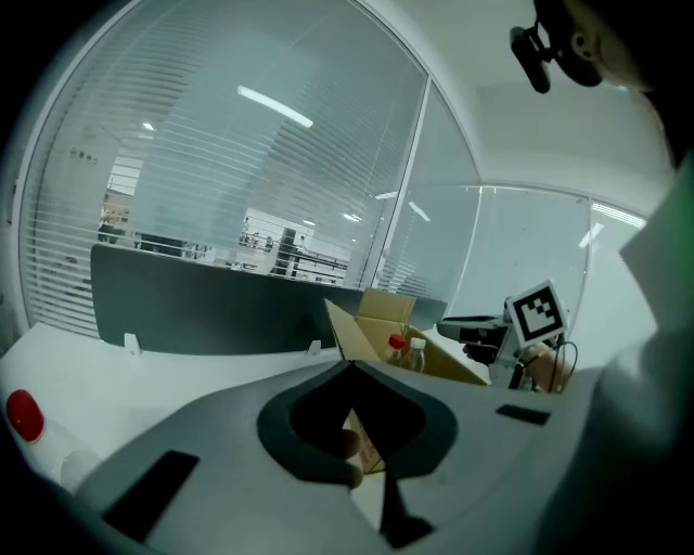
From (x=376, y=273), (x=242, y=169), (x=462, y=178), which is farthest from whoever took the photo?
(x=462, y=178)

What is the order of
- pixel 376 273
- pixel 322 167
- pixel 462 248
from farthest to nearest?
pixel 462 248 > pixel 376 273 > pixel 322 167

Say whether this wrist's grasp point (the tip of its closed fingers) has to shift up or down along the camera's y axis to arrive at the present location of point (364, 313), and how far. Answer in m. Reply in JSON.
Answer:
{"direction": "down", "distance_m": 0.048}

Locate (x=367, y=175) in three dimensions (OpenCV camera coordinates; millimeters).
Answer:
(65, -383, 548)

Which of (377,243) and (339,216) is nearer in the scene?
(339,216)

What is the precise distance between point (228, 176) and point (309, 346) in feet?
1.851

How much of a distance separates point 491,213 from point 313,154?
1.880m

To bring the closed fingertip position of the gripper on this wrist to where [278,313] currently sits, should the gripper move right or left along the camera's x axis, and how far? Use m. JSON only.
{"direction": "left", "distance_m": 0.207}

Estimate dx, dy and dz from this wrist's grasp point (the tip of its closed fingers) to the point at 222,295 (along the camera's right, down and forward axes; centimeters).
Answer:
(-30.7, -1.2, 21.9)

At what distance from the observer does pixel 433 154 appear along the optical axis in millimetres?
745

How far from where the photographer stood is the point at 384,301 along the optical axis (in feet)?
1.492

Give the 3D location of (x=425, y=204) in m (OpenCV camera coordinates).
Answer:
(0.414, -0.401, 0.800)

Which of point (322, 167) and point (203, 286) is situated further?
point (322, 167)

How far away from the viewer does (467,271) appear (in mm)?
1469

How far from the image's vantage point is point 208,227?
32.8 centimetres

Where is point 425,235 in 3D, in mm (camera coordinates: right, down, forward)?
(437, -242, 874)

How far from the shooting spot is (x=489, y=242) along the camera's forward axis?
4.434 feet

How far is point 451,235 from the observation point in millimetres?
1116

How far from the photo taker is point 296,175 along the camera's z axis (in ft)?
1.373

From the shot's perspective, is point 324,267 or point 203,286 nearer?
point 203,286

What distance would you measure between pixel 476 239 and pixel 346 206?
5.300 ft

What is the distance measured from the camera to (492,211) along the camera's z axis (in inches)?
52.41

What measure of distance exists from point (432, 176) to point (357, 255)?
0.670 m

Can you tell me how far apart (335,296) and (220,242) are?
374mm

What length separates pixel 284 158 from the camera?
15.08 inches

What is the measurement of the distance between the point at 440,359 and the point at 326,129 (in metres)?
0.743

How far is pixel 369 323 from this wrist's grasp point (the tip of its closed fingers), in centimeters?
36.0
